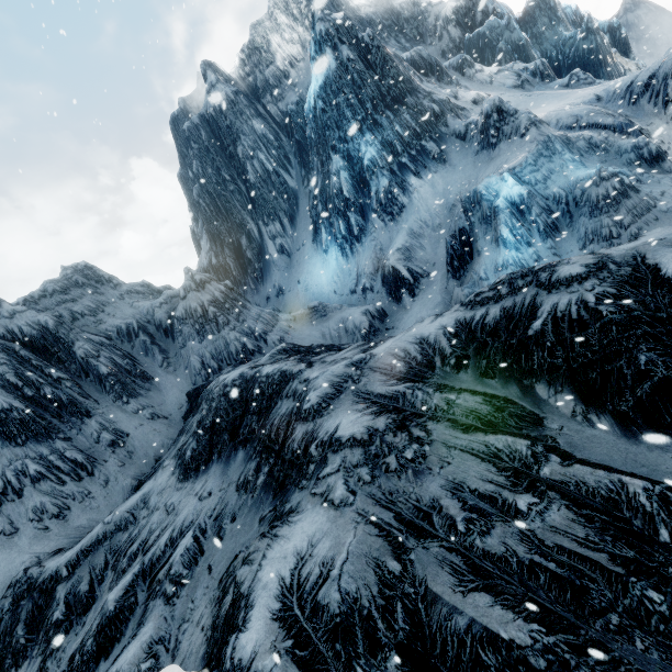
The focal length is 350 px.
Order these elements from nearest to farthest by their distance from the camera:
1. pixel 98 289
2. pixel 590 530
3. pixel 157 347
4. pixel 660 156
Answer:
pixel 590 530, pixel 660 156, pixel 157 347, pixel 98 289

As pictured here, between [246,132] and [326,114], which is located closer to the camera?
[326,114]

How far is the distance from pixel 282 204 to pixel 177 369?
18323 millimetres

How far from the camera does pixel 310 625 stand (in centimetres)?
391

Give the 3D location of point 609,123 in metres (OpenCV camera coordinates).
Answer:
(12.07, -9.35, 15.36)

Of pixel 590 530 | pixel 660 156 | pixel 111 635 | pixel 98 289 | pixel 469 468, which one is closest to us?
pixel 590 530

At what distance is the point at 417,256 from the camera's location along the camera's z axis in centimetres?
1838

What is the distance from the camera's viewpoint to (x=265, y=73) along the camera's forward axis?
33162 millimetres

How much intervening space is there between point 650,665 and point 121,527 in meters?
10.9

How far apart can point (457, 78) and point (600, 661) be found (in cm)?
3527

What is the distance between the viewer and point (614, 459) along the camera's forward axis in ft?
14.4

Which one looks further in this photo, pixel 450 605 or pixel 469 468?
pixel 469 468

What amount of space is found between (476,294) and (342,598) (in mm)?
6185

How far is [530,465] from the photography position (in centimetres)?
448

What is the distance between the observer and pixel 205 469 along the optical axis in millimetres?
9300

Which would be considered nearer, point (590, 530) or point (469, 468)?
point (590, 530)

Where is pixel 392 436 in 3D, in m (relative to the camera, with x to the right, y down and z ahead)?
(0.89, 1.58, 5.53)

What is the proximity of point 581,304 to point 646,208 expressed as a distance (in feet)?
28.8

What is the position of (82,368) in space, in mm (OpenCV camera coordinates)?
(-10986, 1410, 15346)

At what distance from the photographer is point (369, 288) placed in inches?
816

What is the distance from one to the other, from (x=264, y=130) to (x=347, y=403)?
3127cm

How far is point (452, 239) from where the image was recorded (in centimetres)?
1542

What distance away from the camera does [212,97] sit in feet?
106
